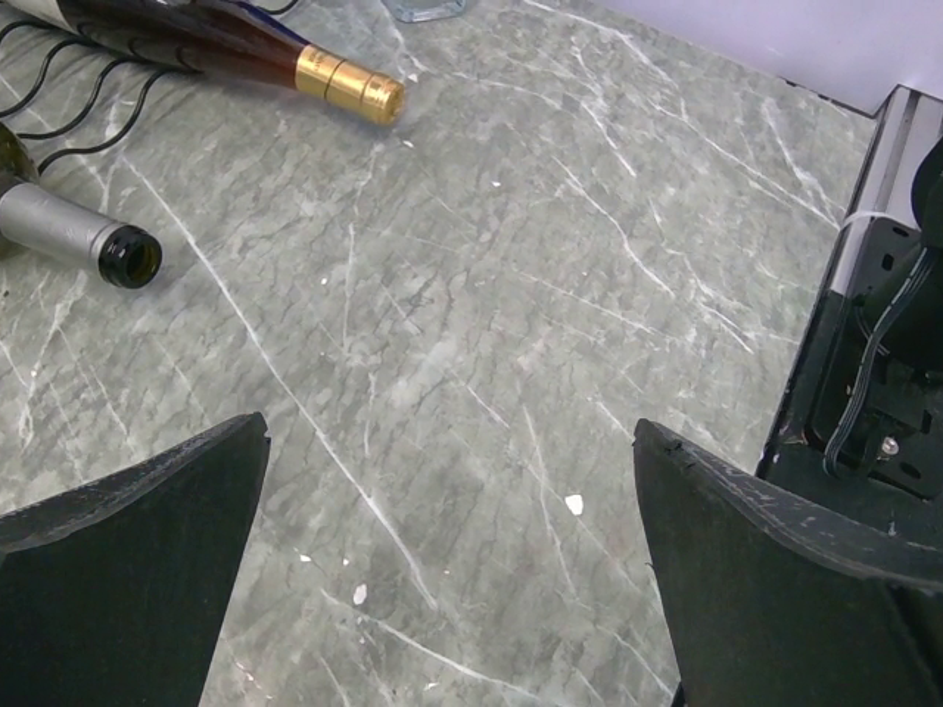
[request] the black cap, width
(in centimetres) Format: JSON
[reply] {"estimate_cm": 2.6}
[request] I want to know how far the black cap is from the camera. (in centimetres) Format: JSON
[reply] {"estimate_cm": 28.9}
